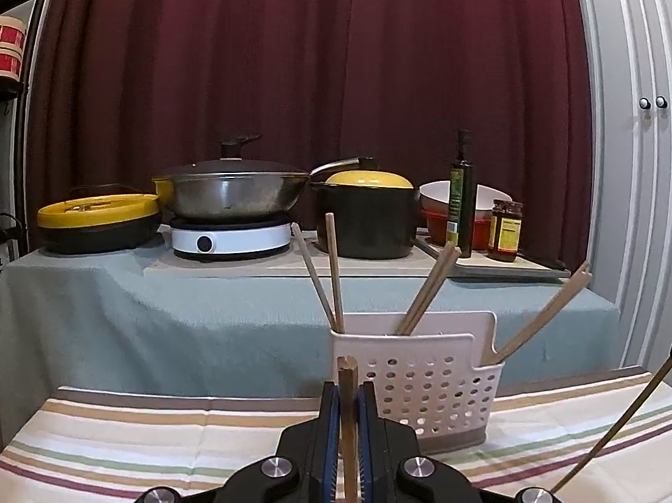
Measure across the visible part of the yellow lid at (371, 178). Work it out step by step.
Physical size ≈ 16.1 cm
Edge pixels: (330, 177), (408, 180)
Size in the image = √((408 - 330)² + (180 - 177)²) = 78 px
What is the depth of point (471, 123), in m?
1.020
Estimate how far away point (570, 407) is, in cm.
46.7
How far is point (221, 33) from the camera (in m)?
0.872
